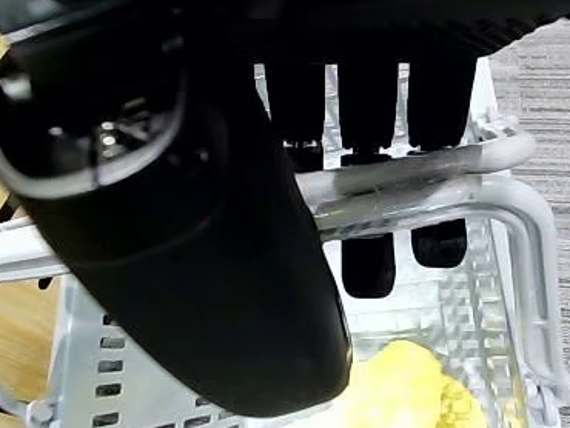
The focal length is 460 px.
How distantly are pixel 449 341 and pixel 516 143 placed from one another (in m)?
0.282

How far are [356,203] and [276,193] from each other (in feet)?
0.147

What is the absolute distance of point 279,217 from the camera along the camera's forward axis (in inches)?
2.43

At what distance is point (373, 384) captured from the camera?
0.999 feet

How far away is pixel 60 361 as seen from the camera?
0.284 m

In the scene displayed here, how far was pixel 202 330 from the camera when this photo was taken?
0.221ft

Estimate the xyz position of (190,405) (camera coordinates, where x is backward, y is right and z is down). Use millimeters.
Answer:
(-348, -68, 138)

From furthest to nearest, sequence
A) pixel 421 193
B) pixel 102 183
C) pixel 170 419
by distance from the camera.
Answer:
pixel 170 419 → pixel 421 193 → pixel 102 183

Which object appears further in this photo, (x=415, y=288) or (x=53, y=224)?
(x=415, y=288)

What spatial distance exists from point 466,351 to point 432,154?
284 mm

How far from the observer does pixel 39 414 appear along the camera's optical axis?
0.271 meters

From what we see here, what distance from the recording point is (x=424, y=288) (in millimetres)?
375

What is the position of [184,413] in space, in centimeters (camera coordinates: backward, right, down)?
(-35.0, -7.3, 14.4)

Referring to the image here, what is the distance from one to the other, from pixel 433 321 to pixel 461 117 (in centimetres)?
28.9

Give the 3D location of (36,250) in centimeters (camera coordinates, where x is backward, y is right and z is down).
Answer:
(-15.8, -7.9, 1.1)

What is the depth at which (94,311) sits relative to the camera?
30.7 cm

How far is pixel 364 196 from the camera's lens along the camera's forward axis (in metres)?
0.102

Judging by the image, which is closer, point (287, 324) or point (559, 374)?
point (287, 324)

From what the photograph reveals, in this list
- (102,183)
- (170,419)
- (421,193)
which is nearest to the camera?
(102,183)

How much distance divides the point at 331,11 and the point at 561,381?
0.160 metres

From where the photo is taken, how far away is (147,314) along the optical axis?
0.208 ft

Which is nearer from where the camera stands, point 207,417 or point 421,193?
point 421,193

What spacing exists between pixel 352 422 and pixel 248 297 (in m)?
0.271
